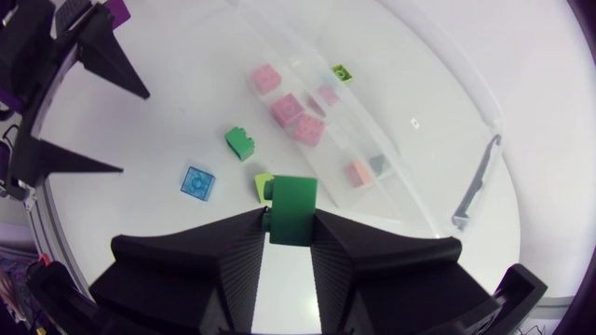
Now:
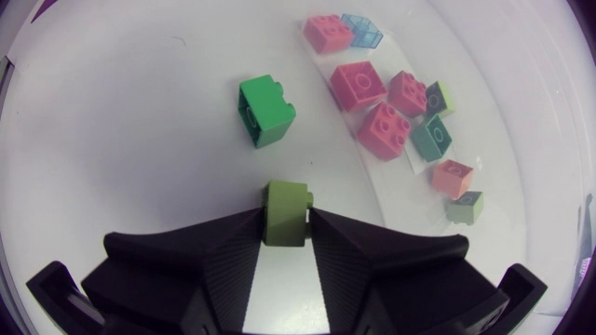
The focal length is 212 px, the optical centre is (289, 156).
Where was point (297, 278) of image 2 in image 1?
hidden
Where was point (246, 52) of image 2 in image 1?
[221, 109]
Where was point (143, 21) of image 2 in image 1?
[150, 102]
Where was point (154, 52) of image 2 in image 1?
[169, 123]
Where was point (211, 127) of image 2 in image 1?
[217, 157]
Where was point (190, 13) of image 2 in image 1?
[179, 89]
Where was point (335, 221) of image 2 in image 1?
on the gripper
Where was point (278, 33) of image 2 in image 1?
[236, 87]
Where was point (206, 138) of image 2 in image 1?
[216, 163]
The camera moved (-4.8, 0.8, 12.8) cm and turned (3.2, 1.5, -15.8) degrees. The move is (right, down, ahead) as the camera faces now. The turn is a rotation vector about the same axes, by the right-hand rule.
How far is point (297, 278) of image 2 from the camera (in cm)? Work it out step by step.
In image 1: hidden, so can't triangulate
Depth by eye: about 11.8 cm
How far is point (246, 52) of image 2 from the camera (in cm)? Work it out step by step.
In image 1: (221, 109)
Lens distortion: too large to triangulate
Depth by eye: about 15.2 cm
